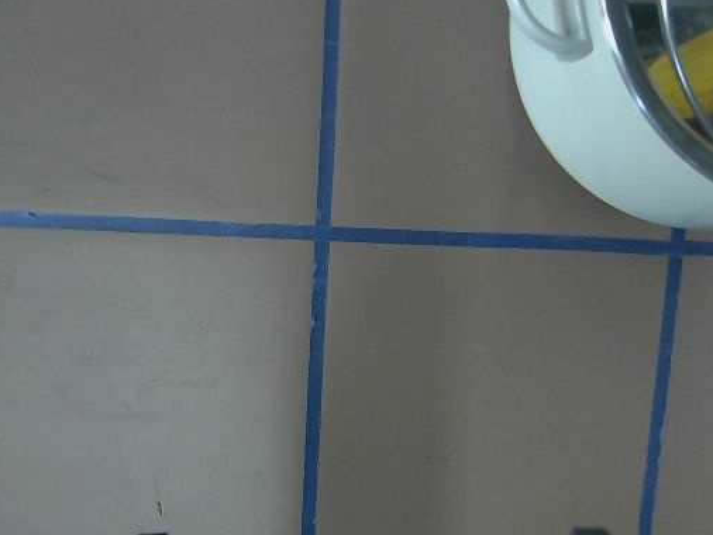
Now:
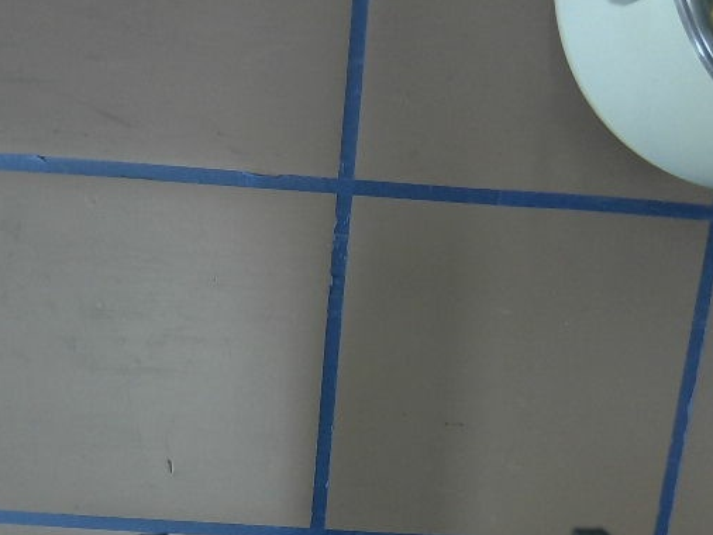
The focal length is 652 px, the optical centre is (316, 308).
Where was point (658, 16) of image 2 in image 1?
[601, 72]
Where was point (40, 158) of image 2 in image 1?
[30, 214]
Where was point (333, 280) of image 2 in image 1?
[314, 322]
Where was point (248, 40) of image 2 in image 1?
[227, 99]
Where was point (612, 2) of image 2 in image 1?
[559, 60]
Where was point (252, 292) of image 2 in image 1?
[237, 336]
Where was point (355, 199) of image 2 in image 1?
[333, 244]
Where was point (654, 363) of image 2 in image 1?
[625, 393]
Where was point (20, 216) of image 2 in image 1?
[11, 269]
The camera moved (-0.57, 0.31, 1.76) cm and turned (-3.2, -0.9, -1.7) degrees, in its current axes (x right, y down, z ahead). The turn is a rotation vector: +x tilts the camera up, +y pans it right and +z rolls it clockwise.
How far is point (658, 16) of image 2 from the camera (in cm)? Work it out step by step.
In image 1: (601, 72)
Lens distortion: small
Corrected for the turn = (601, 72) rotated by (3.2, 0.9, 1.7) degrees = (627, 37)
Disparity in x = 627 - 658 = -31 px
Pixels from centre = 627 - 316 = 311 px
Depth = (focal length · move right - pixels from centre · move ahead) / disparity = (652 · (-0.57) - 311 · 1.76) / (-31) = (-371.64 - 547.36) / (-31) = -919 / (-31) = 29.6 cm
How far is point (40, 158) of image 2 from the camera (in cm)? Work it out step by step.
In image 1: (30, 214)
Lens distortion: small
Corrected for the turn = (30, 214) rotated by (3.2, 0.9, 1.7) degrees = (43, 169)
Disparity in y = 169 - 158 = 11 px
Pixels from centre = 169 - 308 = -139 px
Depth = (focal length · move down - pixels from centre · move ahead) / disparity = (652 · 0.31 - (-139) · 1.76) / 11 = (202.12 - (-244.64)) / 11 = 446.76 / 11 = 40.6 cm
